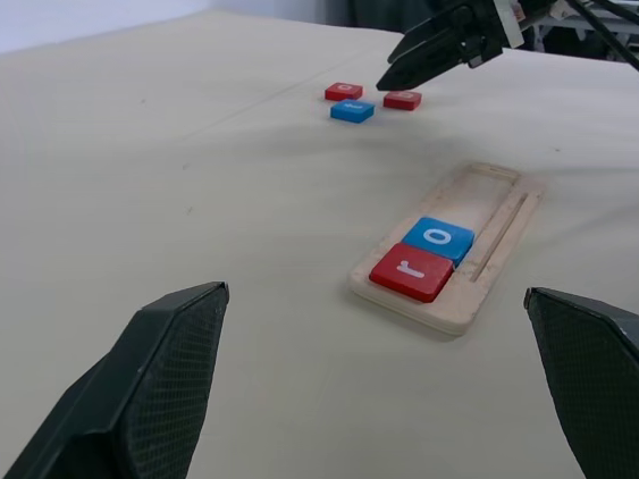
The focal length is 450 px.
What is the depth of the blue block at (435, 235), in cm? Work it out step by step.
True size ≈ 3.1 cm
Opposite edges: (414, 226), (468, 250)
Size in the image = √((468 - 414)² + (250 - 226)²) = 59 px
Depth = focal length · true size / size in the image = 450 · 3.1 / 59 = 23.6 cm
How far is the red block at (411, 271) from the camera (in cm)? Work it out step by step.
True size ≈ 3.1 cm
Opposite edges: (381, 259), (444, 284)
Size in the image = √((444 - 381)² + (284 - 259)²) = 68 px
Depth = focal length · true size / size in the image = 450 · 3.1 / 68 = 20.5 cm
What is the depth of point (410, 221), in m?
0.25
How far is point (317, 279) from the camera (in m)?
0.22
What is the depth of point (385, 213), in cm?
27.2
